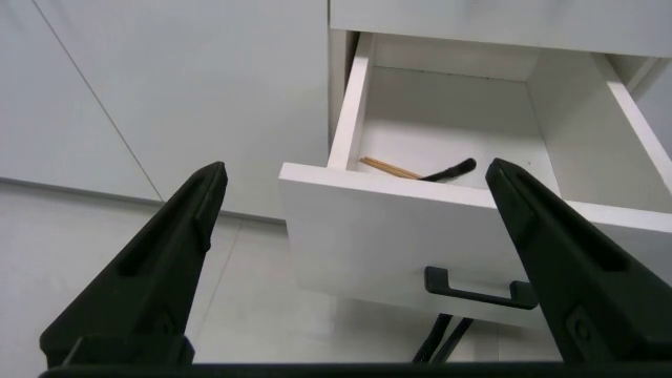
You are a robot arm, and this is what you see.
Could you estimate how far the spot at pixel (327, 315) is from the camera?
A: 69 centimetres
B: 137 centimetres
Answer: A
Could you estimate how far the spoon at (452, 171) is from the camera?
A: 22 centimetres
B: 10 centimetres
C: 48 centimetres
Answer: C
Could you estimate how far the spot at pixel (8, 334) is from the camera?
A: 39 centimetres
B: 69 centimetres
Answer: B
Could you estimate how far the spot at pixel (482, 67) is from the camera?
A: 61 centimetres
B: 13 centimetres
C: 29 centimetres
D: 6 centimetres
Answer: A
Could you estimate how far the spot at pixel (230, 153) is from the camera?
A: 59 centimetres
B: 10 centimetres
C: 32 centimetres
D: 18 centimetres
Answer: A
Could you estimate how far the spot at pixel (475, 56) is from the camera?
A: 59 centimetres
B: 130 centimetres
Answer: A
Measure how much further back the spot at pixel (56, 79) is relative to the spot at pixel (646, 222).
A: 49 centimetres
B: 141 centimetres
C: 83 centimetres
D: 29 centimetres
Answer: D
